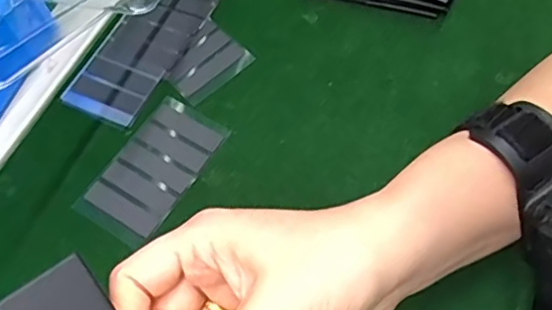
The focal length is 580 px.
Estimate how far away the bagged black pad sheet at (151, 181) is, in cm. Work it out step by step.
Edge pixels: (196, 112), (106, 229)
Actual span ≈ 8.5 cm
Span in the image = √((196 − 106)² + (229 − 112)²) = 148 px
Depth = focal length × actual span / span in the image = 580 × 8.5 / 148 = 33.3 cm
